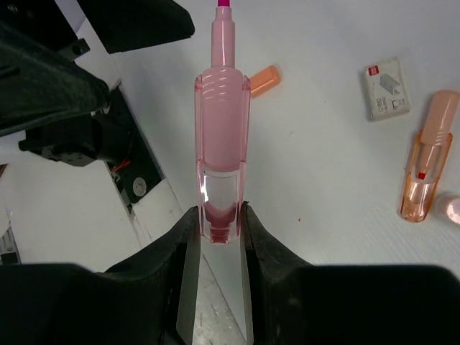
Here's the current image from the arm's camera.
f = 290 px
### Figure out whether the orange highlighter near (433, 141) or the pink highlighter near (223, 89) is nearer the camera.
The pink highlighter.

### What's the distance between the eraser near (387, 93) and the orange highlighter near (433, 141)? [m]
0.06 m.

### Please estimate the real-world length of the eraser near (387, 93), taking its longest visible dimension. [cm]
5 cm.

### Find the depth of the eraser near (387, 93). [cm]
26 cm.

